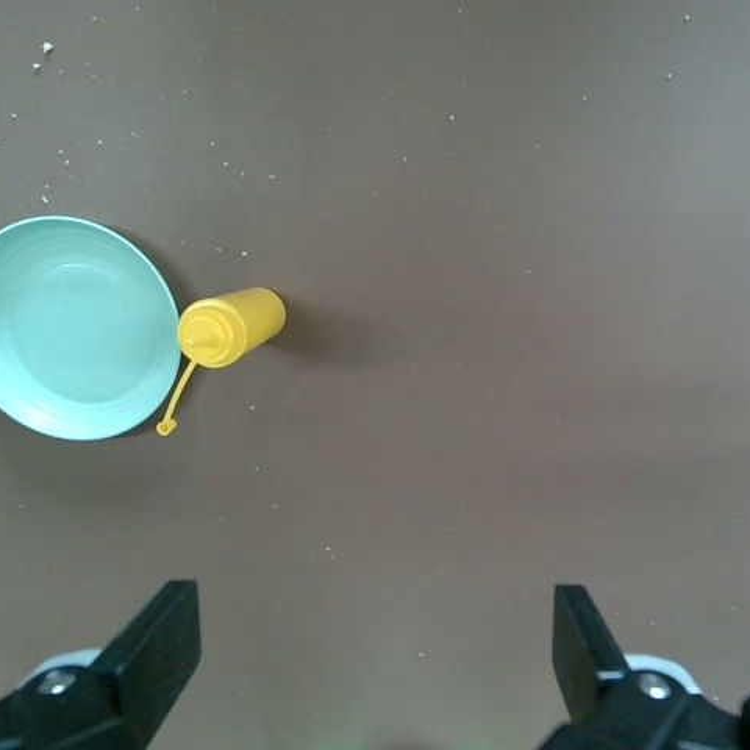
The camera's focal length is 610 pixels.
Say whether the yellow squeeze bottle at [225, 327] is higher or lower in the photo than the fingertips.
Higher.
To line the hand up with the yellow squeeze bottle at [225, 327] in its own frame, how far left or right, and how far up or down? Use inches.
Left 4.6 in, then up 2.6 in.
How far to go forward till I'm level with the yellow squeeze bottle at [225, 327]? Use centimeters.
24.9 cm.
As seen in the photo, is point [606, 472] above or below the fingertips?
Above.
